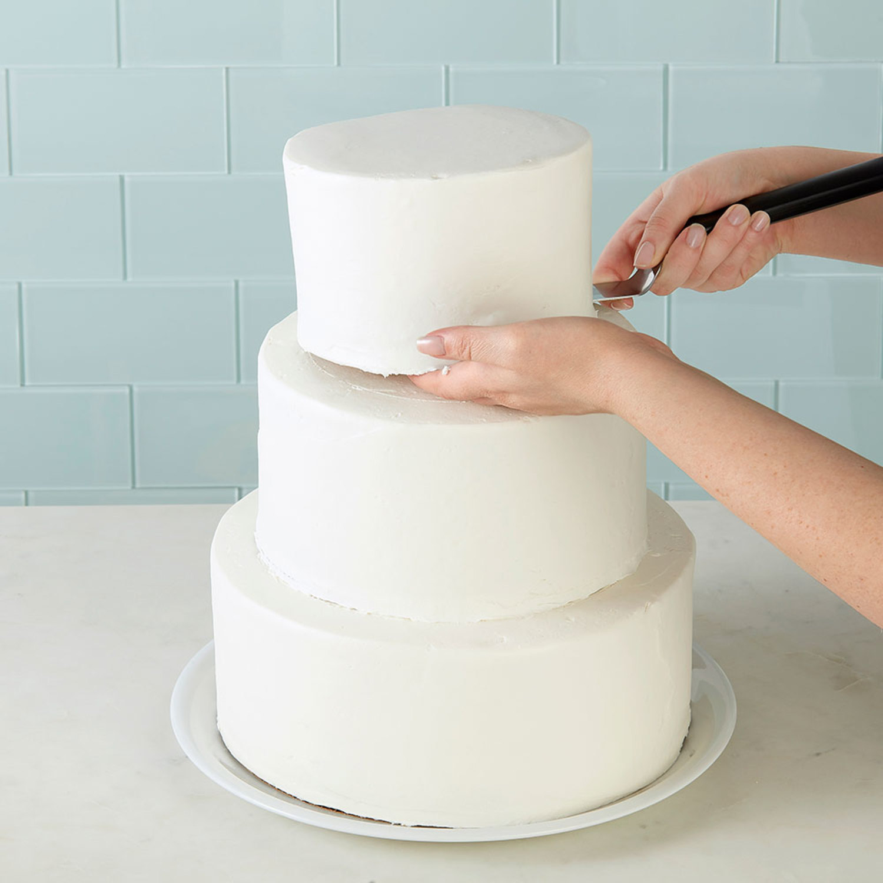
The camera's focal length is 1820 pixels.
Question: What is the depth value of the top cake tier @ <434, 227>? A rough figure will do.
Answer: It's about 94 centimetres away.

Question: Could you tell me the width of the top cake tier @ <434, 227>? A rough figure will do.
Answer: Probably around 16 centimetres.

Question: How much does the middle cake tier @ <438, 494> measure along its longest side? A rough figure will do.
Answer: 21 centimetres or so.

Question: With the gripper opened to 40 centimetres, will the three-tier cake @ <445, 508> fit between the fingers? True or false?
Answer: true

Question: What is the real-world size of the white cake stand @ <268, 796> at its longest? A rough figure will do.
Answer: I make the white cake stand @ <268, 796> about 30 centimetres.

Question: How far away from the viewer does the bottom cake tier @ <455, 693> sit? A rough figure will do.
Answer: 97 centimetres or so.

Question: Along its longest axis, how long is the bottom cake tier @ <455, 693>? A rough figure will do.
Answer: Roughly 25 centimetres.

